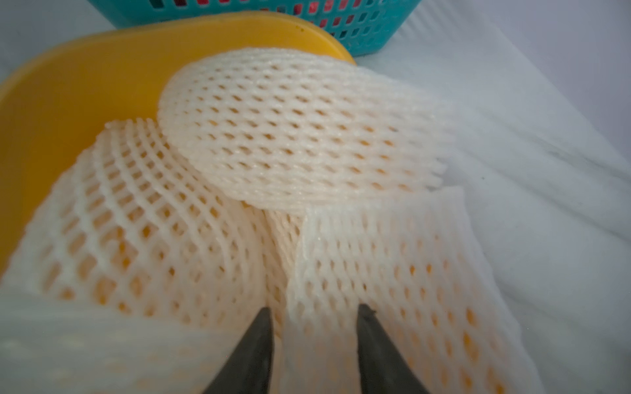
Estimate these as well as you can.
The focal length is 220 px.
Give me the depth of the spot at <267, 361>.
0.085 metres.
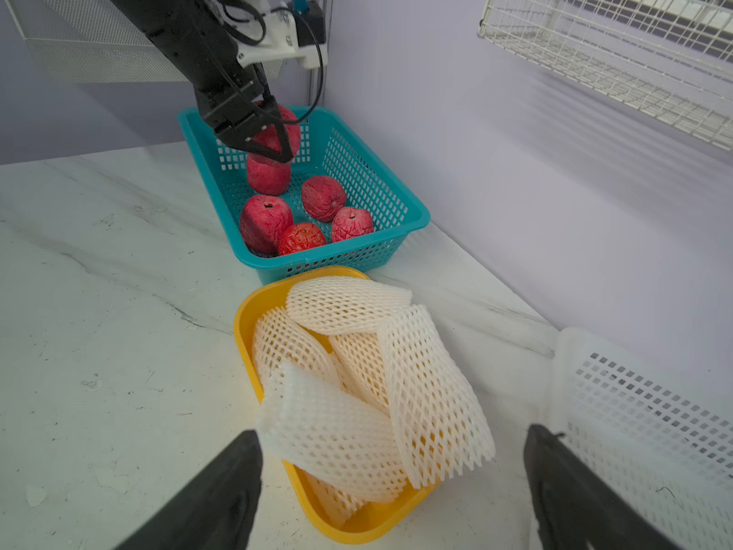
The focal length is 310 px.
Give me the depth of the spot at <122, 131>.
0.600 metres.
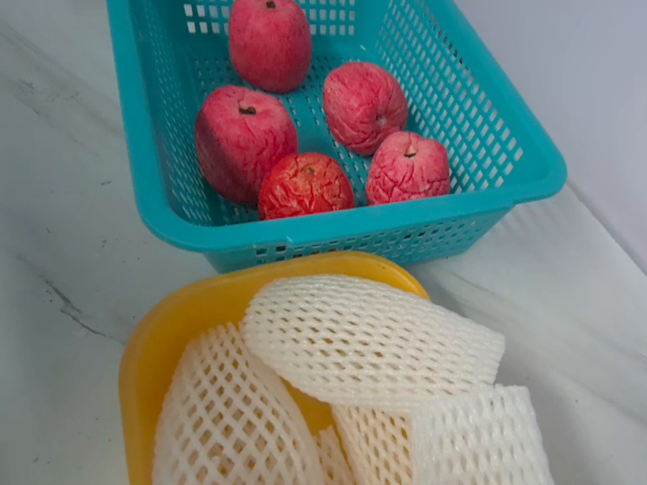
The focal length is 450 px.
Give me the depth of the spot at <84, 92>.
0.454 metres.
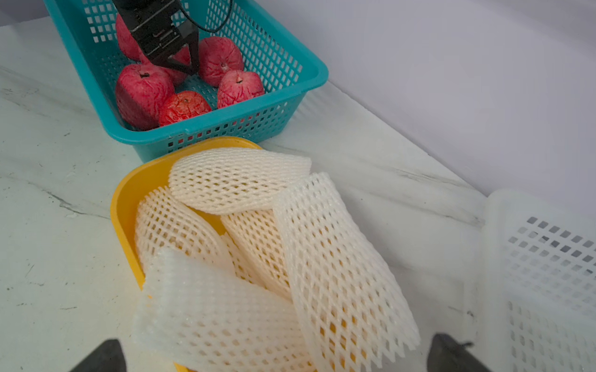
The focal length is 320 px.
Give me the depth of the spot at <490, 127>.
0.460 metres.
